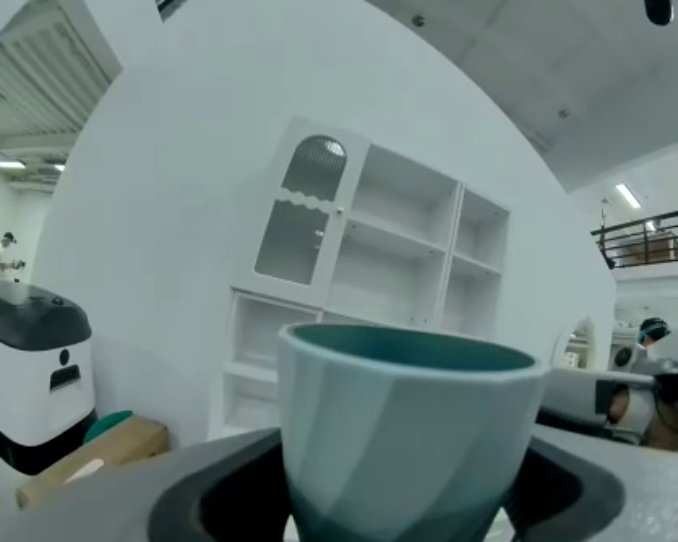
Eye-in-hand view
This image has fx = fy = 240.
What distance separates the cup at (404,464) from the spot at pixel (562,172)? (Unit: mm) 5699 mm
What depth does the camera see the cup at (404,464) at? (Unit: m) 0.043 m
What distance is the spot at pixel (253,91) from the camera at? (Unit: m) 1.097 m
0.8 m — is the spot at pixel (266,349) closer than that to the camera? no
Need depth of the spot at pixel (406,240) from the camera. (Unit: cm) 85.7 cm
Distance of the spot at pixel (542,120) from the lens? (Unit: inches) 124.9 in
